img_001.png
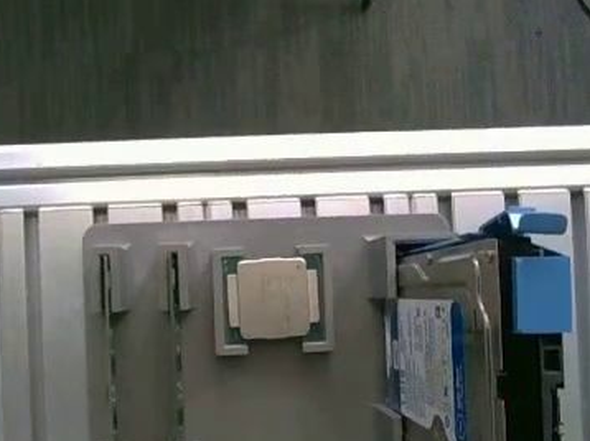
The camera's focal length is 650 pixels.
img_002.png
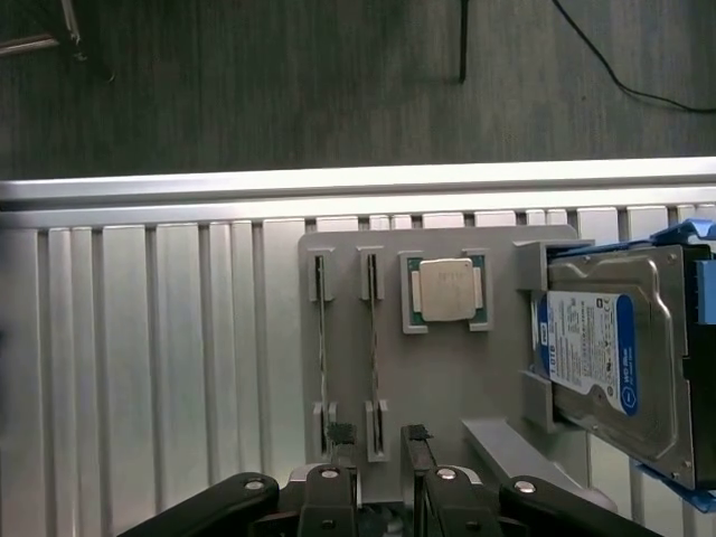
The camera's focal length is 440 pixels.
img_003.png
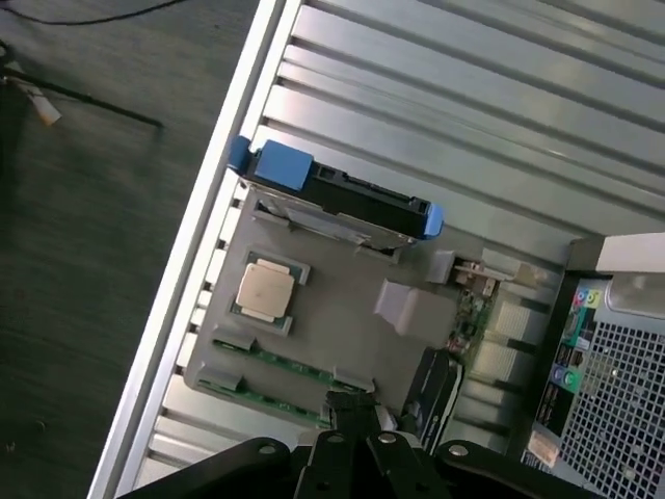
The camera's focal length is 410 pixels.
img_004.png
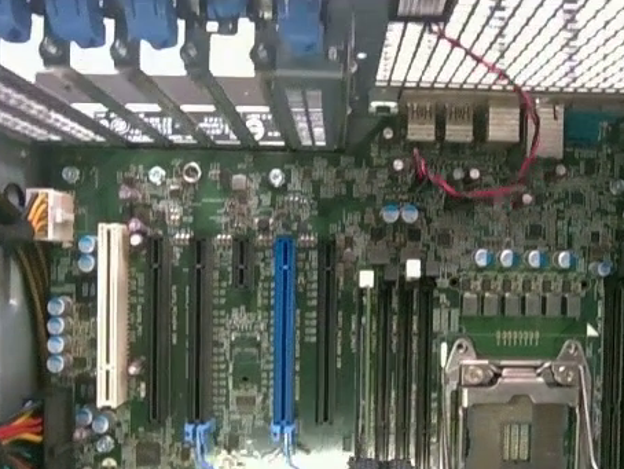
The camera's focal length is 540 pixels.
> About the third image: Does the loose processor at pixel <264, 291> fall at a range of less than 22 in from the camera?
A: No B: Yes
B
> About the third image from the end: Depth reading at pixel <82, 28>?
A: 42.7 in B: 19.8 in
A
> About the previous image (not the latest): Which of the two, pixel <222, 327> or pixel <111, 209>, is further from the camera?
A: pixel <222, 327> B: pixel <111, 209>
B
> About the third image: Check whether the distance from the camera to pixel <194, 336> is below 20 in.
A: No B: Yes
B
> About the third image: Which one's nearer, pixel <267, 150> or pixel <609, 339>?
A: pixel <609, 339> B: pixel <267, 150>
B
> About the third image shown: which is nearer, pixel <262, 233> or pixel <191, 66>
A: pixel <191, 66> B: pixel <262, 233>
B
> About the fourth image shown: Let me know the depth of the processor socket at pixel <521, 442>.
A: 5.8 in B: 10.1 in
B
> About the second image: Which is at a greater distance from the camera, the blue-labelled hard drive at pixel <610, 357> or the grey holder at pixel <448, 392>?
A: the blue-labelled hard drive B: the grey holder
B
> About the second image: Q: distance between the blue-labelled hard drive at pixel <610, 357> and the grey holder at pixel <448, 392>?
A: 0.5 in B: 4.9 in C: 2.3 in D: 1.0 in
B
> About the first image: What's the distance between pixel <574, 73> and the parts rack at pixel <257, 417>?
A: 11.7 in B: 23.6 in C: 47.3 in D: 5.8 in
C
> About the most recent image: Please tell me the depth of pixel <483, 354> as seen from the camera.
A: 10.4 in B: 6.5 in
A
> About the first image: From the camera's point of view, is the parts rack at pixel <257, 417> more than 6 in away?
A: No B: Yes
B
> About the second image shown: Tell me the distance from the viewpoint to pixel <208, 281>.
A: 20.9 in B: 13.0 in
B
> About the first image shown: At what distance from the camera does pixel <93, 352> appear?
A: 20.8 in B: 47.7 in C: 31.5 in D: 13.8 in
D
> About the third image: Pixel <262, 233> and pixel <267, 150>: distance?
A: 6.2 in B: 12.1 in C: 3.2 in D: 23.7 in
A
